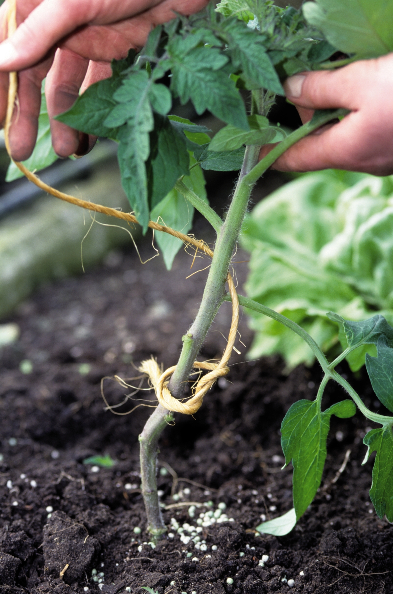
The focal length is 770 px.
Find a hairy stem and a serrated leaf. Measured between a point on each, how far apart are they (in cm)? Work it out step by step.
Hairy stem: pixel (214, 305), depth: about 47.9 cm
Serrated leaf: pixel (136, 161), depth: about 40.4 cm
Offset in the image plane: about 8.7 cm
Depth offset = 47.9 - 40.4 = 7.5 cm
Distance = sqrt(offset in the image plane^2 + depth offset^2) = sqrt(8.7^2 + 7.5^2) = 11.5 cm
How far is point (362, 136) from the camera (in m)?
0.41
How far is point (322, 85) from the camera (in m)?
0.42
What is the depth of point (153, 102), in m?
0.41
